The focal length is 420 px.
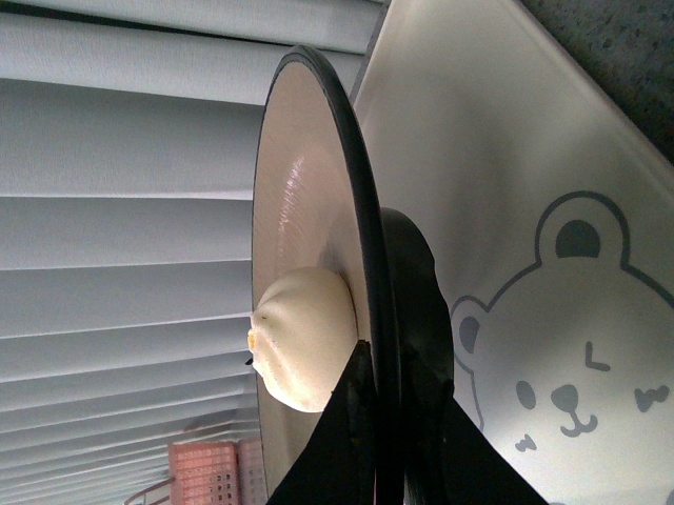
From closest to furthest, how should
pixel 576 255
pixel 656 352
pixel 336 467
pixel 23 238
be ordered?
pixel 336 467 → pixel 656 352 → pixel 576 255 → pixel 23 238

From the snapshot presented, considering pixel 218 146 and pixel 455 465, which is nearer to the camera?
pixel 455 465

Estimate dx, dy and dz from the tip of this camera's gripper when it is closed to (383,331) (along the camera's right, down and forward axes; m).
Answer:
(0.001, -0.009, -0.023)

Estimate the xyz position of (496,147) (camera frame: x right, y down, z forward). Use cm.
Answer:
(6.1, -4.2, 16.0)

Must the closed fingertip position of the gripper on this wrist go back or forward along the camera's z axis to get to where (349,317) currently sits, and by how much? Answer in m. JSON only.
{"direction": "forward", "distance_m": 0.054}

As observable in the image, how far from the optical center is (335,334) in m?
0.15

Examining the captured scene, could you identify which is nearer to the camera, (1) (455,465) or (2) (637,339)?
(1) (455,465)

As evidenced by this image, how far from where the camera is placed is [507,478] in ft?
0.20

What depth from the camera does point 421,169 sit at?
0.21 m

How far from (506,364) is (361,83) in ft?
0.63

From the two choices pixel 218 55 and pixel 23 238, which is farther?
pixel 23 238

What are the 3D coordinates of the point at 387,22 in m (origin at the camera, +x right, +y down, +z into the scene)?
(0.028, -0.131, 0.231)

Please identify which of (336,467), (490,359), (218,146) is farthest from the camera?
(218,146)

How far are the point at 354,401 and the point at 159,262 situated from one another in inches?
17.06

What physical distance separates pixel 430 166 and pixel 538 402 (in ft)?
0.37

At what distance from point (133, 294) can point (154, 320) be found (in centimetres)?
4.8

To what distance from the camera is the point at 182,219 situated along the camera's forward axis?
1.458ft

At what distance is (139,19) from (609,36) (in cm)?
25.6

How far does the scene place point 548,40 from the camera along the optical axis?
13.6 cm

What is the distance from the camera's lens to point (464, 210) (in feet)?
0.58

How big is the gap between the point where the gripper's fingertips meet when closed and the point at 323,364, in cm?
5.1

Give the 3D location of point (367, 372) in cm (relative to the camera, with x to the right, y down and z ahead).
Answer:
(0.6, 2.3, 8.3)

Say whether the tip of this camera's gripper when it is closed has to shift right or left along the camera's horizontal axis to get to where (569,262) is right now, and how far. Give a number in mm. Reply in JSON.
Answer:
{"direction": "right", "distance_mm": 65}

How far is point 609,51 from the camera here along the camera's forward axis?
11.9cm

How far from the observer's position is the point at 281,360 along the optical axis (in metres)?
0.15

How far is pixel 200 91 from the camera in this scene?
29.8cm

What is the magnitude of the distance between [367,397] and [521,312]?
0.10 meters
